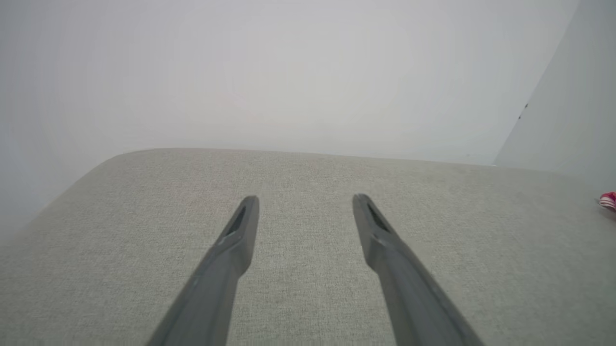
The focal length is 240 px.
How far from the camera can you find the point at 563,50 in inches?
23.34

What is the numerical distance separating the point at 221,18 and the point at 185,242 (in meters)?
0.441

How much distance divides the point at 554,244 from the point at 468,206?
0.103 metres

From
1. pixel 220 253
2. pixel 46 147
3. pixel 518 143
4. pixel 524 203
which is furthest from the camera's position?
pixel 518 143

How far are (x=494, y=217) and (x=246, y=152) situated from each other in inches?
16.33

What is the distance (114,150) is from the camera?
56.7 centimetres

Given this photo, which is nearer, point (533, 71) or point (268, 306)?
point (268, 306)

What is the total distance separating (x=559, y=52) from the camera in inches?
23.44

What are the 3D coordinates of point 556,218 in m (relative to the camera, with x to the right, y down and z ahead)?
(0.360, 0.077, 0.324)

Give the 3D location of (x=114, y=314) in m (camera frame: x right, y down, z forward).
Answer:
(-0.158, 0.123, 0.186)

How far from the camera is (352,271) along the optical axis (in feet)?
0.767

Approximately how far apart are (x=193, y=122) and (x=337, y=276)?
501mm

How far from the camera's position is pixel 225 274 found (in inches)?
2.82

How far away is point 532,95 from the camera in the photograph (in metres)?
0.657

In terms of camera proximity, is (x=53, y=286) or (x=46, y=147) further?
(x=46, y=147)

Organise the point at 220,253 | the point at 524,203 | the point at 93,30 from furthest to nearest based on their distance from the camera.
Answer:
1. the point at 93,30
2. the point at 524,203
3. the point at 220,253

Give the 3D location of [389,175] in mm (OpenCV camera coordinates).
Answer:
(140, 17, 401)

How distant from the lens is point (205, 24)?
1.549ft

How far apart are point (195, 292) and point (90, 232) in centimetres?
29.6

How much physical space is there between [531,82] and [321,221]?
76.6 cm

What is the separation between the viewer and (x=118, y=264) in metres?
0.226

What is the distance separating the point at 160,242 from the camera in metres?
0.251

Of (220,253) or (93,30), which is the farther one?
(93,30)
